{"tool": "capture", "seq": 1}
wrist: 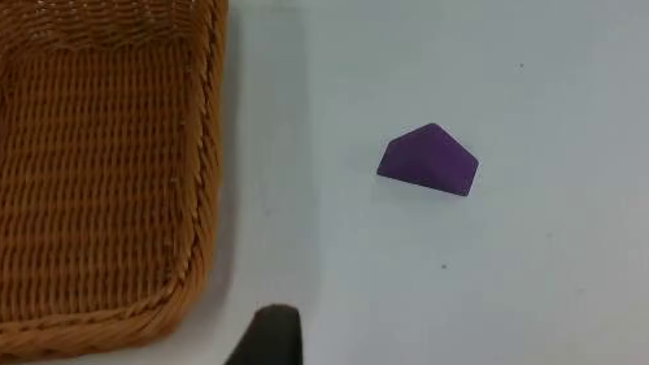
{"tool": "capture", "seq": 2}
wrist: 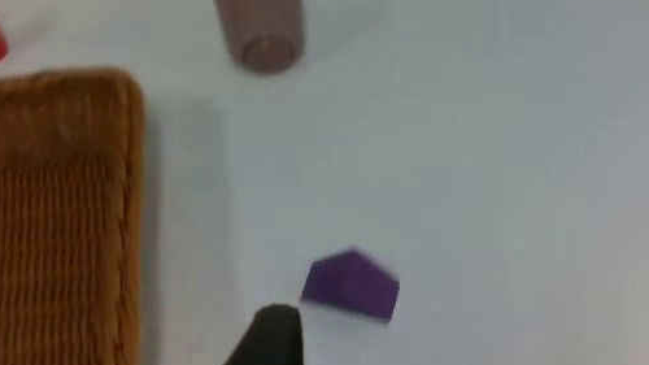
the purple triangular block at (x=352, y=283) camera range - 467 mm.
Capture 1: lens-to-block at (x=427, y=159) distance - 461 mm.
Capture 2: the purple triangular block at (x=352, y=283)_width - 39 mm.
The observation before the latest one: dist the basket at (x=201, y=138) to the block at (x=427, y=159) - 131 mm.
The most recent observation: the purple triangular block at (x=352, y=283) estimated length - 57 mm.
